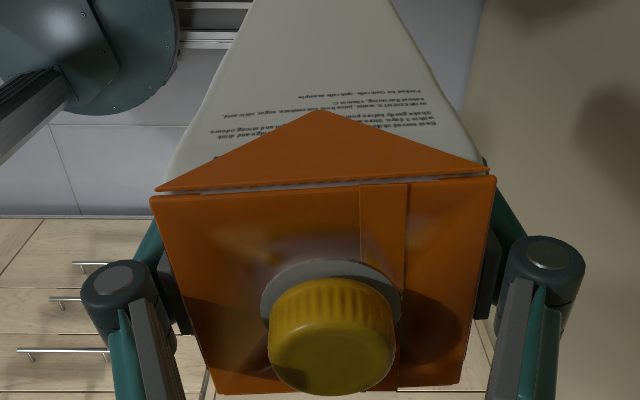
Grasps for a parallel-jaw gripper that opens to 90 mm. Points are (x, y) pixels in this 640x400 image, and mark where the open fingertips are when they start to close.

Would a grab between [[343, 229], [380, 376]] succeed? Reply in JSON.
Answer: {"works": true}

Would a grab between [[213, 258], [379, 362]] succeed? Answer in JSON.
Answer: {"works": false, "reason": "blocked"}

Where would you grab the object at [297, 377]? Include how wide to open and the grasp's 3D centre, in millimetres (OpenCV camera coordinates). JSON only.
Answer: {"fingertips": [[294, 211], [389, 385]], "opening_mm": 60, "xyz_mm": [7, 25, 99]}

